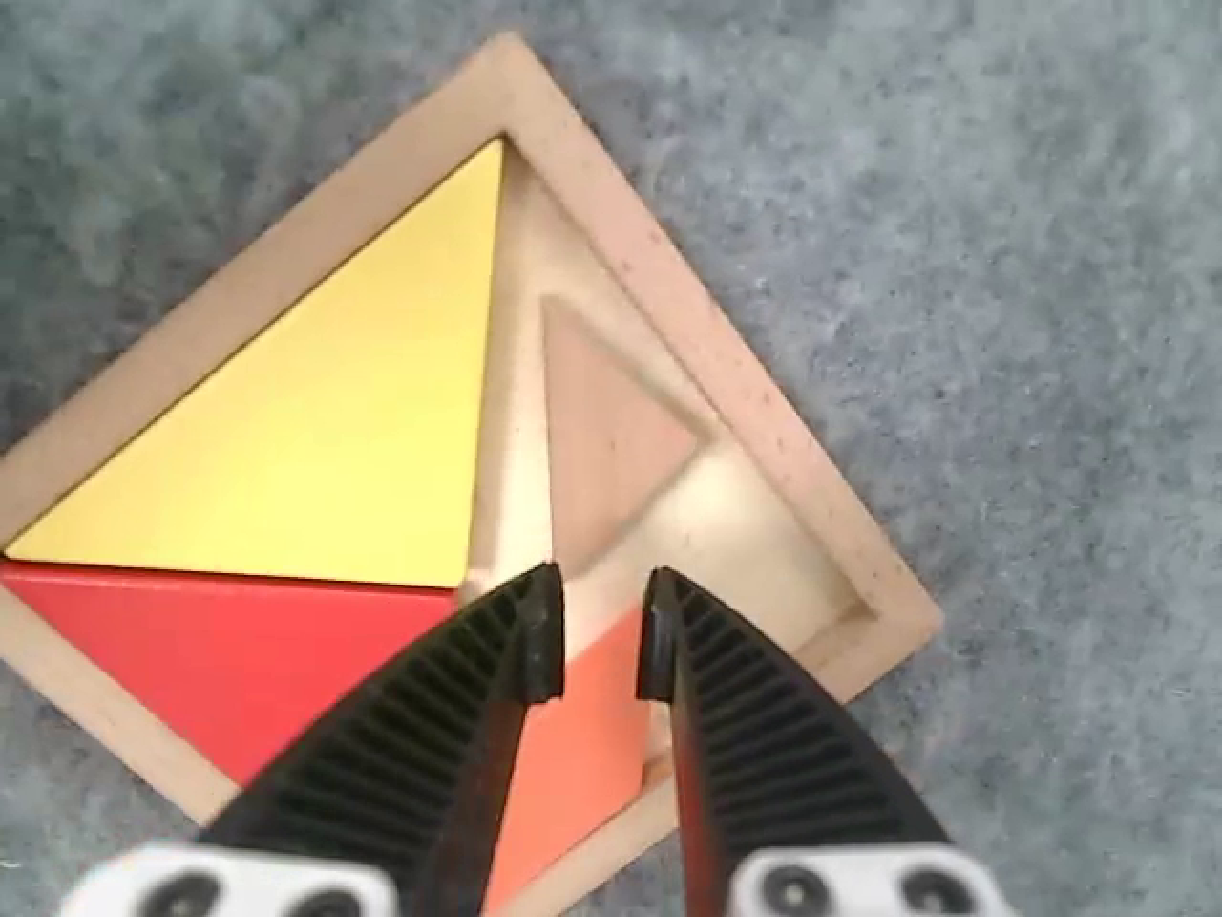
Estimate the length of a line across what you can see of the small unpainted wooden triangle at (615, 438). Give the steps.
Actual size ≈ 2.6 cm
Endpoints: (548, 441), (697, 435)
Apparent size = √((697 - 548)² + (441 - 435)²) = 149 px
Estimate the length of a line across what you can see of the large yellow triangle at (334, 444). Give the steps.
Actual size ≈ 5.0 cm
Endpoints: (248, 342), (453, 586)
Apparent size = √((453 - 248)² + (586 - 342)²) = 319 px
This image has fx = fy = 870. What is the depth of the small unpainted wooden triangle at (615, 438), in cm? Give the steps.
Distance from the camera = focal length × actual size / apparent size = 870 × 2.6 / 149 = 15.2 cm
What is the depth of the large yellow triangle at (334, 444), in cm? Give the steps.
Distance from the camera = focal length × actual size / apparent size = 870 × 5.0 / 319 = 13.6 cm
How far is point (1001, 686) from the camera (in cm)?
17.1
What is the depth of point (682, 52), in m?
0.13
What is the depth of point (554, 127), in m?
0.13
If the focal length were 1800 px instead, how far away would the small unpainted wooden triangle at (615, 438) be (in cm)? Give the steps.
Distance from the camera = focal length × actual size / apparent size = 1800 × 2.6 / 149 = 31.4 cm
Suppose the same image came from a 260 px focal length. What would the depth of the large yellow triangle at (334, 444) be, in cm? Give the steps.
Distance from the camera = focal length × actual size / apparent size = 260 × 5.0 / 319 = 4.1 cm
